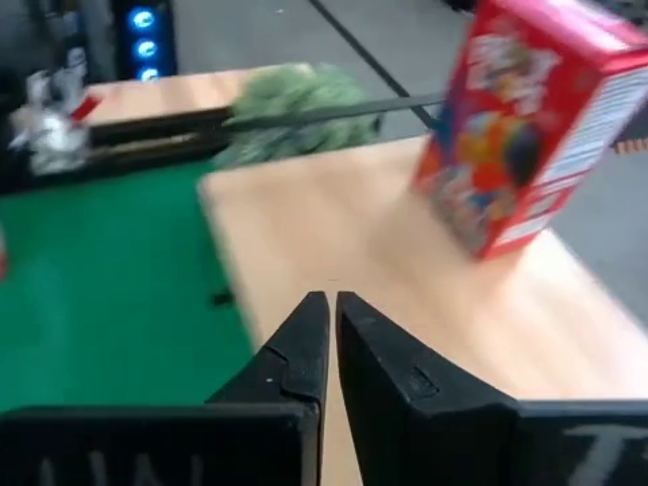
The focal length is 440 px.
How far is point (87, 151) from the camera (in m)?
0.46
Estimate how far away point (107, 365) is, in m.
0.34
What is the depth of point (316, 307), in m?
0.10
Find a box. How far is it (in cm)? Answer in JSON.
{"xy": [560, 69], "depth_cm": 17.6}
